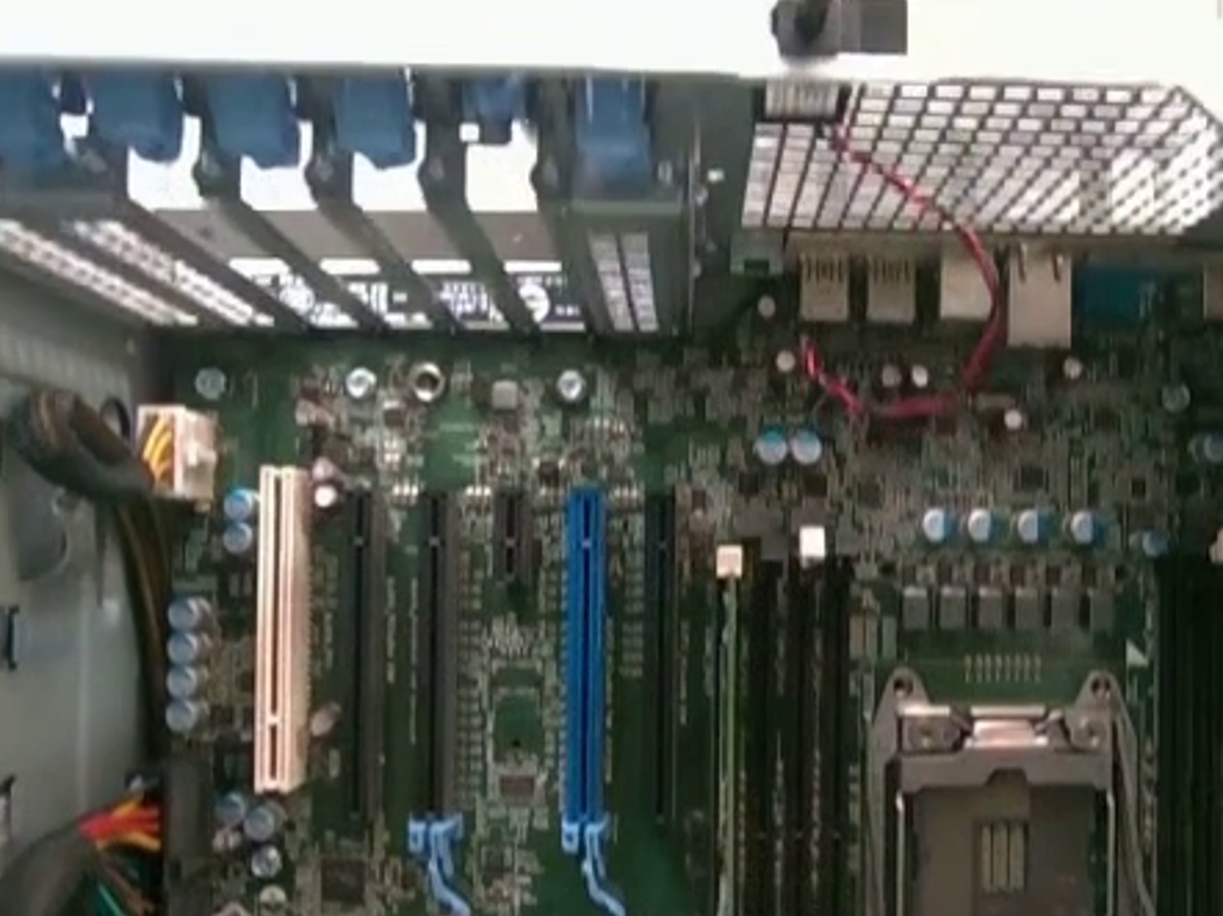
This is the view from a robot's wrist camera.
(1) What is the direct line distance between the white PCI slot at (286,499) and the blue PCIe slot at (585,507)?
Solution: 0.080 m
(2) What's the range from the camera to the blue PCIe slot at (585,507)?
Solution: 0.301 m
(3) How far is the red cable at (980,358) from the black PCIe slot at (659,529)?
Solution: 0.104 m
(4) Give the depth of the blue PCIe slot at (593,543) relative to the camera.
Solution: 0.302 m
